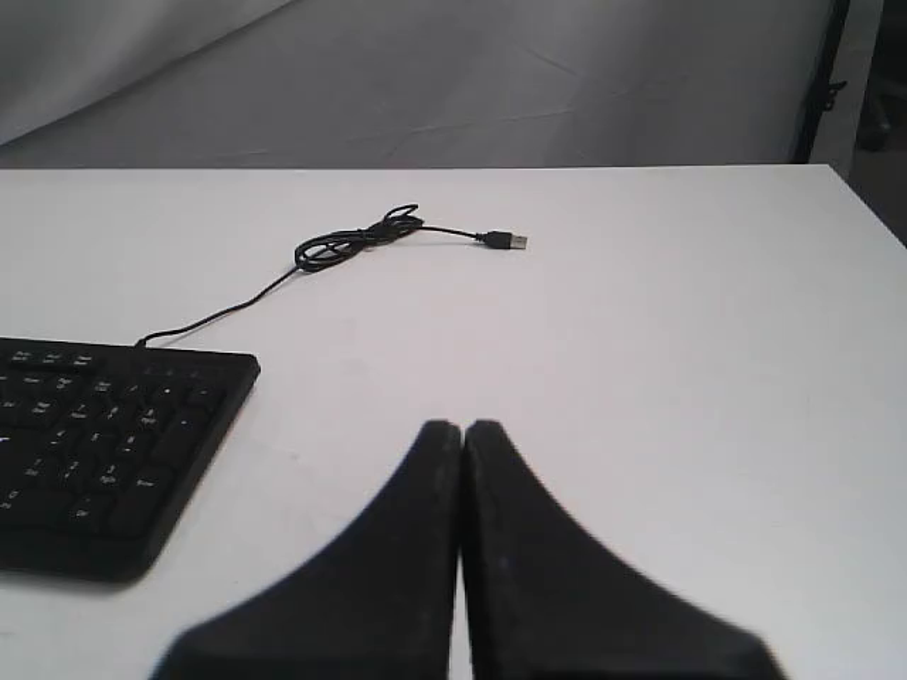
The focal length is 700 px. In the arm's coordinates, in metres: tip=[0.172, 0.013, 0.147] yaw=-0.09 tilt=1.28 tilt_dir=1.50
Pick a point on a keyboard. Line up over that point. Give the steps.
Keyboard: pixel (115, 455)
Spot straight below the gripper: below the picture
Gap right in the picture ≈ -0.169 m
Gap up in the picture ≈ 0.155 m
Picture right, in the arm's axes = (cos(yaw), sin(yaw)) = (cos(-0.09), sin(-0.09)) = (0.996, -0.090)
Picture up, in the arm's axes = (-sin(yaw), cos(yaw)) = (0.090, 0.996)
Move = gap right × picture right + gap up × picture up = -0.169 × (0.996, -0.090) + 0.155 × (0.090, 0.996) = (-0.154, 0.170) m
New position = tip + move = (0.172, 0.013) + (-0.154, 0.170) = (0.018, 0.183) m
Length of the move = √((-0.154)² + 0.170²) = 0.229 m
Lined up to begin with (within 0.02 m)? 0.229 ≥ 0.02, so no
